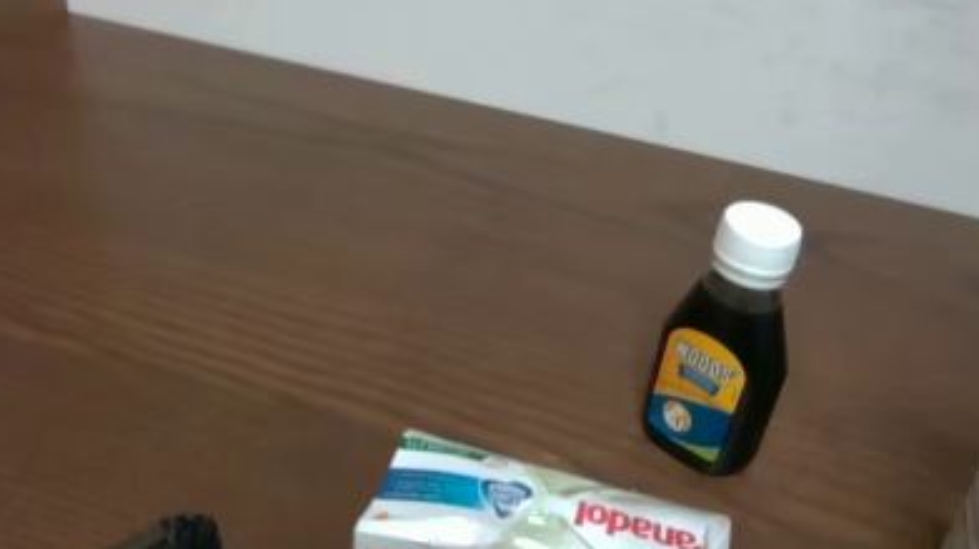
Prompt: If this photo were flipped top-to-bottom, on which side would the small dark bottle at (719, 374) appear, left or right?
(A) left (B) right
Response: B

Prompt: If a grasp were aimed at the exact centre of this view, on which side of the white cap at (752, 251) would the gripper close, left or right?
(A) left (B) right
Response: A

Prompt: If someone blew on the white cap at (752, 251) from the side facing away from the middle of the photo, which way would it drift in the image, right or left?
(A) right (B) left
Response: B

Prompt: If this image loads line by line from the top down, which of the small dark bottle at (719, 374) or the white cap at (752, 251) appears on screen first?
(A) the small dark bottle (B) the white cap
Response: B

